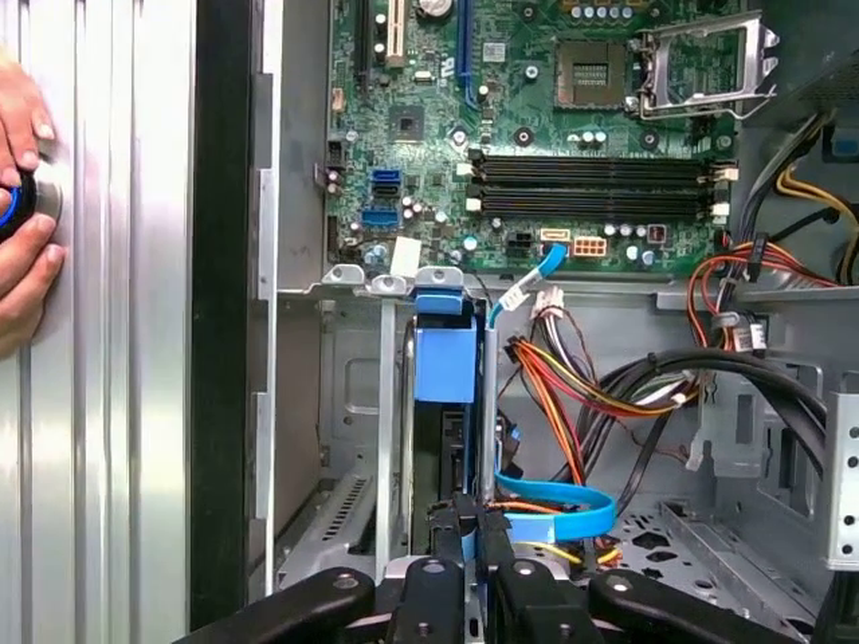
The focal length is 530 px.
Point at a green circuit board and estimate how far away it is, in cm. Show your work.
Position in the image: (412, 124)
Opposite edges: (329, 132), (733, 138)
Size in the image = sqrt((733 - 329)^2 + (138 - 132)^2) = 404 px
Actual size: about 24.4 cm
Depth = focal length * actual size / size in the image = 530 * 24.4 / 404 = 32.0 cm
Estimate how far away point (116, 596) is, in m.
0.365
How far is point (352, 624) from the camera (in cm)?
10.2
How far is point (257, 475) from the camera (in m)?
0.184
